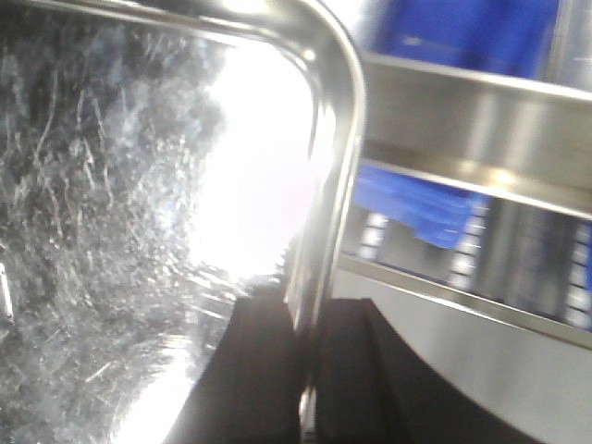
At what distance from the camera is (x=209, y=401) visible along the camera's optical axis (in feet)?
0.248

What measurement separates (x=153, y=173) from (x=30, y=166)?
0.043 meters

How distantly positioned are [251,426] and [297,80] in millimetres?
104

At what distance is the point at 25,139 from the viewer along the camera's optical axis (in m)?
0.156

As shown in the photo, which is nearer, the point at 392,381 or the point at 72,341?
the point at 392,381

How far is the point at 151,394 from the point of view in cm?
15.2

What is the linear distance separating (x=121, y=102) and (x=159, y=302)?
67 millimetres

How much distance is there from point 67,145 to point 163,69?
0.042 meters

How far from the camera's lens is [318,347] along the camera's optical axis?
0.092m

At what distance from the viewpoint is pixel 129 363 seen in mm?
152

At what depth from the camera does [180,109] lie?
150 millimetres

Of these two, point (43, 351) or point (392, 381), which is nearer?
point (392, 381)

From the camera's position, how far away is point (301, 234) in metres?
0.142

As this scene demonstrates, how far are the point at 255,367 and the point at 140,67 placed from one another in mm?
110

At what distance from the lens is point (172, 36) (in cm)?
15.0

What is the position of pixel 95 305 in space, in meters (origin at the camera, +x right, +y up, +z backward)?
(-0.067, -0.033, -0.154)

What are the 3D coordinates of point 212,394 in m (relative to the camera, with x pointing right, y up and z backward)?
(-0.014, -0.032, -0.077)

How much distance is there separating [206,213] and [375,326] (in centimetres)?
7.4

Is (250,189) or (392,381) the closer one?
(392,381)

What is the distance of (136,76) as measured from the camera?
0.496 ft

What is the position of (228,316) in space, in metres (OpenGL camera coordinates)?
(-0.022, -0.035, -0.148)
